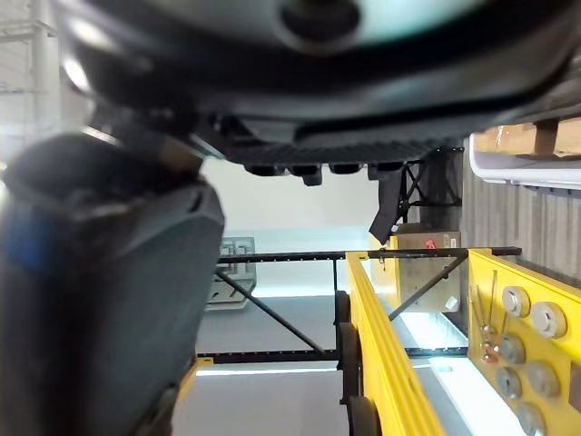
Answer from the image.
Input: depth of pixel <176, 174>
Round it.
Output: 5 cm
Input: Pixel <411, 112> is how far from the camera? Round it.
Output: 5 cm
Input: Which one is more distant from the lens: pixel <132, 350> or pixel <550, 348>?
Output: pixel <550, 348>
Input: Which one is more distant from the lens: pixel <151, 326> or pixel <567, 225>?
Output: pixel <567, 225>
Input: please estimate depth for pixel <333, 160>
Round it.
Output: 6 cm
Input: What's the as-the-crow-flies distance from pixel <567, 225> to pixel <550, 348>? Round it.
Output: 42 cm
